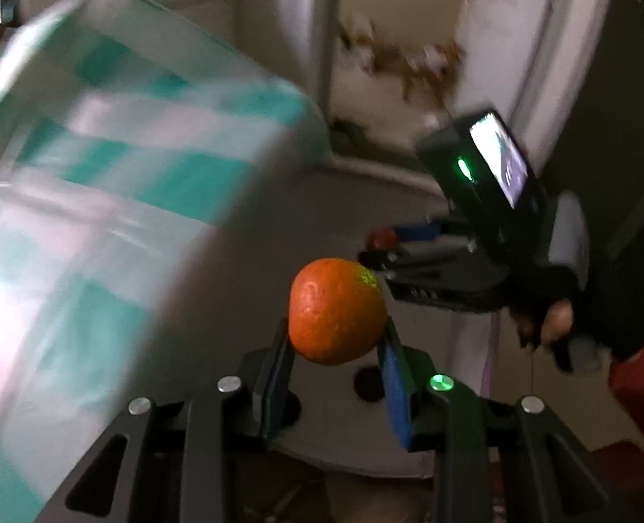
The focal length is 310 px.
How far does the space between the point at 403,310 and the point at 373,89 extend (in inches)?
83.16

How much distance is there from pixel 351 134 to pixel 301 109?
1377 mm

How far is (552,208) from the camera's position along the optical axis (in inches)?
6.11

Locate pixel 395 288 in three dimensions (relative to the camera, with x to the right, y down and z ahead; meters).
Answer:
(0.048, 0.018, 0.197)

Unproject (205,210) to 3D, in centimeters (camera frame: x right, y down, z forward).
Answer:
(-6.6, -2.9, 16.3)

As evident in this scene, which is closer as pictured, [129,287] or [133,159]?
[129,287]

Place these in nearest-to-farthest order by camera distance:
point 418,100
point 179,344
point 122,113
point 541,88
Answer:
point 179,344 → point 122,113 → point 541,88 → point 418,100

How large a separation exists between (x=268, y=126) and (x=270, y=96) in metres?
0.058

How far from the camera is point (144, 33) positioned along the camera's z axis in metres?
0.220

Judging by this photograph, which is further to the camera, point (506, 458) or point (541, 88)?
point (541, 88)

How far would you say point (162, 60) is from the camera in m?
0.240

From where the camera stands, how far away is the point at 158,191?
0.560 feet

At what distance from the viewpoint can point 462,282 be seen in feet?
0.518

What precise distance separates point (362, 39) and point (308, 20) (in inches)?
63.45

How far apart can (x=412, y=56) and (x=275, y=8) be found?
156.1 centimetres

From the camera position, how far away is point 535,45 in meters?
0.917

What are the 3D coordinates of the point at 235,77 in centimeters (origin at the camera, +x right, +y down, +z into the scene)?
(-9.4, -19.3, 27.2)

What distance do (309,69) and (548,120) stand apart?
3.642 feet

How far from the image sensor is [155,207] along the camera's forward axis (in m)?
0.162

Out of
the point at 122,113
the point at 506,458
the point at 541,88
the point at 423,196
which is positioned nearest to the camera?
the point at 506,458

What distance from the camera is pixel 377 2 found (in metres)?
1.793

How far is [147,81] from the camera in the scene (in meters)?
0.241

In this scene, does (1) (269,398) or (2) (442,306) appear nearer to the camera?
(1) (269,398)
